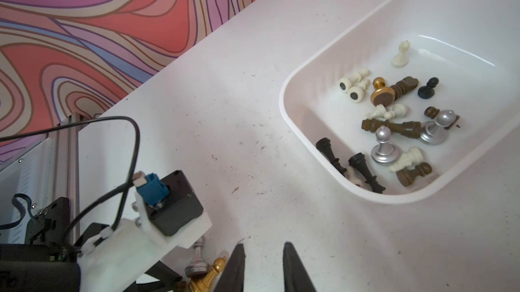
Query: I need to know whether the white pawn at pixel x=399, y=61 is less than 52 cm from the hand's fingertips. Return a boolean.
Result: true
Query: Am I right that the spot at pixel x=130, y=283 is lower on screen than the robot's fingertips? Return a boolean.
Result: true
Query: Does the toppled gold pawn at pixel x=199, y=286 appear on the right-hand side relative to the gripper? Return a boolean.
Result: false
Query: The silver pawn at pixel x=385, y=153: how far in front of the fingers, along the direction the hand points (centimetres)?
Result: 11.6 cm
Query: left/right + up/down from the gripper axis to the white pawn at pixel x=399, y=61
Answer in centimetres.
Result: 17.8 cm to the right, then 6.5 cm up
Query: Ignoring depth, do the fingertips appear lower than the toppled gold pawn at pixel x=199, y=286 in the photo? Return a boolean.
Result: false
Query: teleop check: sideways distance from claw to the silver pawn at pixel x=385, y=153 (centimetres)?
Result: 12.6 cm to the right
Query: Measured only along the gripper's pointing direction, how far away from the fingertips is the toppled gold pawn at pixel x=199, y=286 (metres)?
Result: 0.055 m
